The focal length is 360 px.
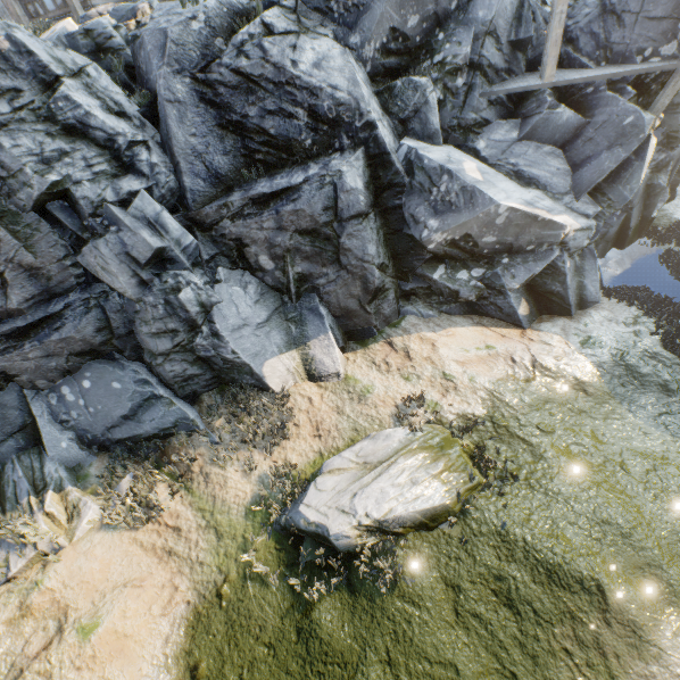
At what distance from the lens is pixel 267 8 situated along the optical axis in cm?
848

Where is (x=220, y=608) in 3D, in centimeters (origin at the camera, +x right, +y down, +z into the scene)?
(-214, 478, 650)

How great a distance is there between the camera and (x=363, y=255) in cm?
911

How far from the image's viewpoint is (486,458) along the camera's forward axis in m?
7.99

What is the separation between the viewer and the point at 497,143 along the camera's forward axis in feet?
37.1

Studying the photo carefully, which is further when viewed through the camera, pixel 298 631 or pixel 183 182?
pixel 183 182

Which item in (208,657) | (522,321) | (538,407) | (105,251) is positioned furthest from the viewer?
(522,321)

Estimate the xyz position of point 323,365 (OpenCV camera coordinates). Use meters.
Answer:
(-0.43, 0.66, 9.46)

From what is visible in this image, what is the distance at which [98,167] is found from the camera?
7384mm

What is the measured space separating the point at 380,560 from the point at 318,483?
5.96ft

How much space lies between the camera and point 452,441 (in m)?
8.08

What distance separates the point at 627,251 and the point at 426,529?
1526cm

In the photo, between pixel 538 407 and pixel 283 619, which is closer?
pixel 283 619

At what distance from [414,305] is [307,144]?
529 cm

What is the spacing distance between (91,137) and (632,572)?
1320 centimetres

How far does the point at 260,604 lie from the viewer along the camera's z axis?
6.51 meters

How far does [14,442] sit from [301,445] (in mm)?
6687

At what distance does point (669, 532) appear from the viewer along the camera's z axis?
681cm

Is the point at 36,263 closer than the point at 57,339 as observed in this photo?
Yes

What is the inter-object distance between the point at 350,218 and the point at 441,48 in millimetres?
5747

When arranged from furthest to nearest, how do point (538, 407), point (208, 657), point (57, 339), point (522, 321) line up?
point (522, 321) → point (538, 407) → point (57, 339) → point (208, 657)

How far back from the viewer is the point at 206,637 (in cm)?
623

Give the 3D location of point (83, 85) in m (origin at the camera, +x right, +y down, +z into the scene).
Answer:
(-5.45, -5.41, 7.66)
